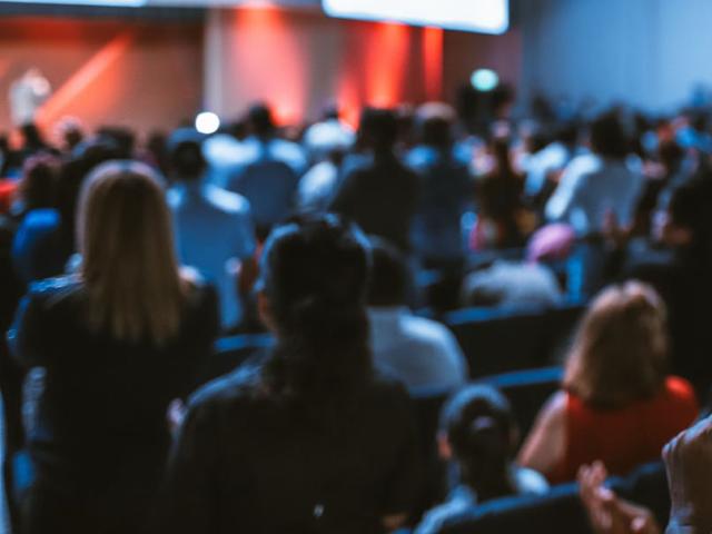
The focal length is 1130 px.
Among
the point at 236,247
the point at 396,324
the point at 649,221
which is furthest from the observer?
the point at 649,221

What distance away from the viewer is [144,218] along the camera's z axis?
2.05 m

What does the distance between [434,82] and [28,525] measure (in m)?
16.4

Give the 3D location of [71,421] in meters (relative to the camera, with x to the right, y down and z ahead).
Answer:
(-0.50, 0.27, 1.98)

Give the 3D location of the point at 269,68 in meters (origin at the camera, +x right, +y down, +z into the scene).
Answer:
(-1.09, -2.52, 14.32)

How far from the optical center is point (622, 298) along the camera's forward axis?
110 inches

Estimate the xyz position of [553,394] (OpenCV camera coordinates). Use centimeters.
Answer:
(59, 38, 336)

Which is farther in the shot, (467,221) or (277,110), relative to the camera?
(277,110)

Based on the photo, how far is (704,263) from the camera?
3.88 m

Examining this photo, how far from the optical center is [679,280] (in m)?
3.93

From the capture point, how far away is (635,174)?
5031 mm

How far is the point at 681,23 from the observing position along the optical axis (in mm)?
18625

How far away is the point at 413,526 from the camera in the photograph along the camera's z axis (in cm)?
299

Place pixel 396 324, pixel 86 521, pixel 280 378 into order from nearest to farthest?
pixel 280 378 → pixel 86 521 → pixel 396 324

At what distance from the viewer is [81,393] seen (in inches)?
77.7

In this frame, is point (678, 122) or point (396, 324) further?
point (678, 122)

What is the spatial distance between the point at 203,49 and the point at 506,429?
44.2 feet

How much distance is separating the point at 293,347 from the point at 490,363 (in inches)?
112

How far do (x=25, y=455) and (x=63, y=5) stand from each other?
1161cm

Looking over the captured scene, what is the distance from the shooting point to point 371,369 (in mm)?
1697

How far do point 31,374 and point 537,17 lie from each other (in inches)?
793

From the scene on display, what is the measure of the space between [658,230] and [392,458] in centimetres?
272

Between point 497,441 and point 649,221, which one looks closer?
point 497,441
